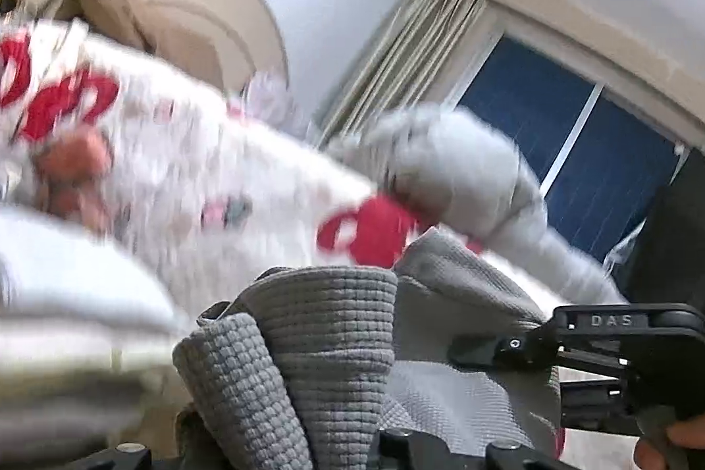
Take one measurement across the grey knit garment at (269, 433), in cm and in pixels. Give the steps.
Real size ≈ 1.5 cm
Opposite edges: (226, 455), (298, 419)
Apparent size = sqrt((298 - 226)^2 + (455 - 419)^2) = 80 px
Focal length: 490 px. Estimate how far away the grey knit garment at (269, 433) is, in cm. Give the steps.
Depth = focal length * real size / apparent size = 490 * 1.5 / 80 = 9.2 cm
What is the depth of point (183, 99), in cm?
78.2
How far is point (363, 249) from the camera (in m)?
0.664
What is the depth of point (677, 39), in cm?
190.2
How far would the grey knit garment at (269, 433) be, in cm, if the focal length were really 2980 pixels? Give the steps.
Depth = focal length * real size / apparent size = 2980 * 1.5 / 80 = 55.9 cm
